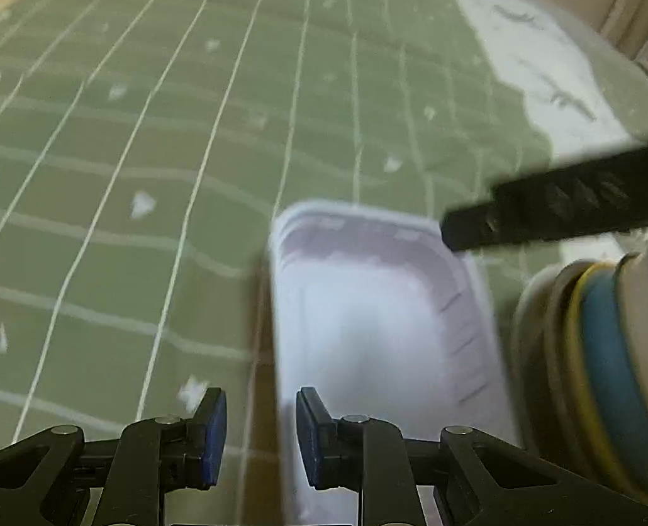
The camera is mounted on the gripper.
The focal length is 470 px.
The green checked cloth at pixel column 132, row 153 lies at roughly 26.2 cm from the camera.
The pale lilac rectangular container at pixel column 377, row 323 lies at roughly 23.9 cm from the camera.
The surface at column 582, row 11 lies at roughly 175.7 cm from the camera.
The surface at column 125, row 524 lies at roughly 5.7 cm from the camera.
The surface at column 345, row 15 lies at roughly 48.1 cm from the camera.
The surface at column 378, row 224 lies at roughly 24.4 cm from the camera.
